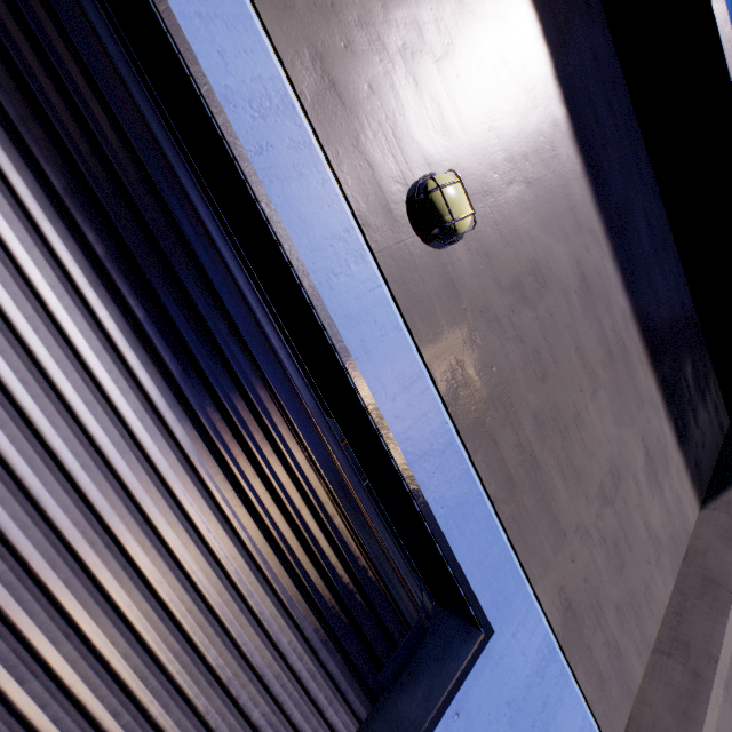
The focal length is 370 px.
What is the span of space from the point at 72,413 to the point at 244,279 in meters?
1.07

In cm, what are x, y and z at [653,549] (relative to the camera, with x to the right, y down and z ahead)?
(295, 188, 376)

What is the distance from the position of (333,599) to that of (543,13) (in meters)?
5.44

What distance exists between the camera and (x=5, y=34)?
159cm

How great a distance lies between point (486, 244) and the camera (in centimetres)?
275

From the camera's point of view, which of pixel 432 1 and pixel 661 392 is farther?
pixel 661 392

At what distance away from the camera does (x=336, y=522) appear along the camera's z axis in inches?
87.3

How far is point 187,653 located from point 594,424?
345 cm

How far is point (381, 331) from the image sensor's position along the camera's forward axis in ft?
6.98

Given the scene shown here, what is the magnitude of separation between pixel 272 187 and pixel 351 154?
586 mm

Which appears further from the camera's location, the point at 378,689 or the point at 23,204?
the point at 378,689

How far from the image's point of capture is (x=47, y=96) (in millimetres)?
1649

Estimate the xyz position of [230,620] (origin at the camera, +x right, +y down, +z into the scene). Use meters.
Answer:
(-0.68, 1.28, 1.84)

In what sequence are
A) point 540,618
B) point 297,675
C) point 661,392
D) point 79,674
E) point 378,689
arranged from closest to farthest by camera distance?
point 79,674
point 297,675
point 378,689
point 540,618
point 661,392

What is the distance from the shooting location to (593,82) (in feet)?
13.4

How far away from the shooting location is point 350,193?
2.11 meters

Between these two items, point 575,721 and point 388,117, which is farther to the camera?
point 575,721

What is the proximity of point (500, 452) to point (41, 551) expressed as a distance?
2532mm

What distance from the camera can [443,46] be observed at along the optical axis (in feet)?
8.86

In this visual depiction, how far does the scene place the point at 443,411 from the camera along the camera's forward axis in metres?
2.34

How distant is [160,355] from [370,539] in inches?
65.0

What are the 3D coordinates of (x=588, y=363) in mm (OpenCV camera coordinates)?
(2070, -27, 3406)

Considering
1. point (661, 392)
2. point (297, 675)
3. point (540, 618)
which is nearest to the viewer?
point (297, 675)
